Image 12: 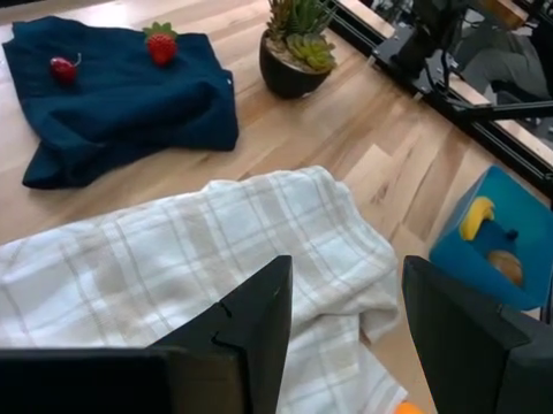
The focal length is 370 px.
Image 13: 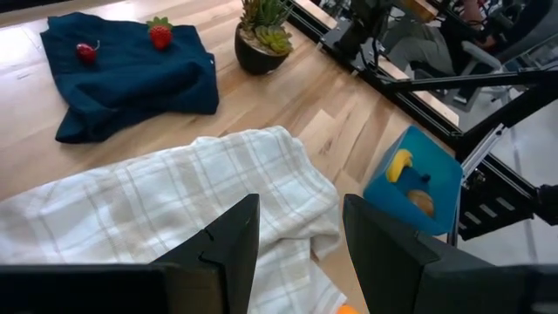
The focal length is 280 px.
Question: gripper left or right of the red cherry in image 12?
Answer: Right

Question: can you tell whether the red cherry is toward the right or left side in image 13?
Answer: Left

